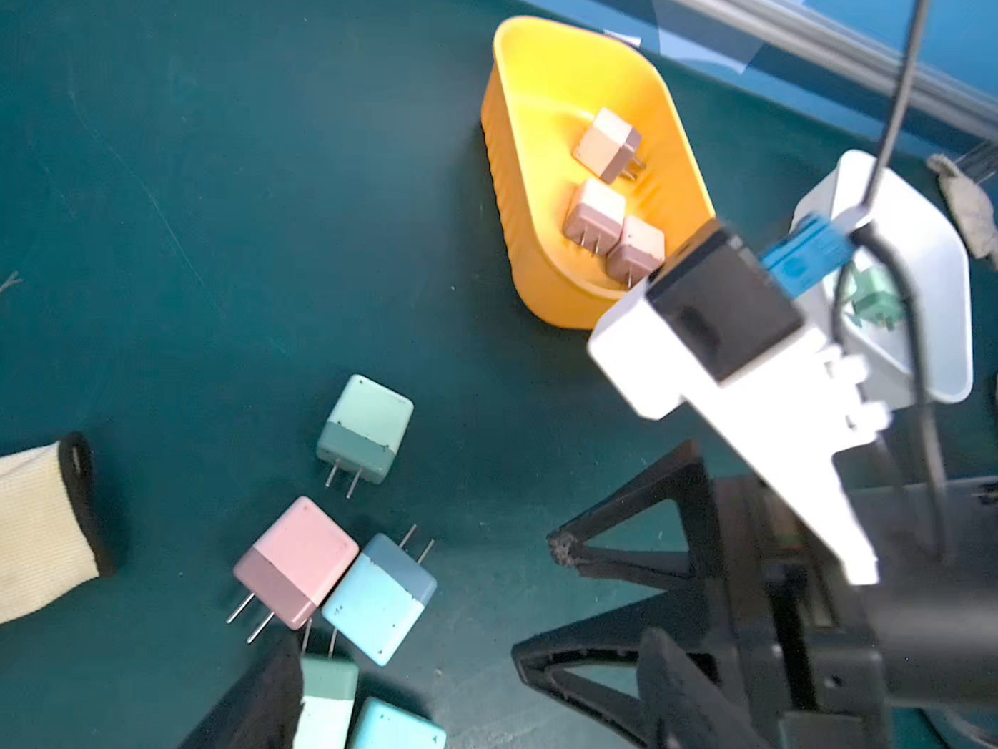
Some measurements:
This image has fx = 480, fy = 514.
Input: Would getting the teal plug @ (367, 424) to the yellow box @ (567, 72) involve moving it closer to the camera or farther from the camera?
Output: Farther.
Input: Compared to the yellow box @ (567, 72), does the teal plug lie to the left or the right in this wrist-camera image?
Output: Left.
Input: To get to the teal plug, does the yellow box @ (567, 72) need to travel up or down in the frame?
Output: Down.
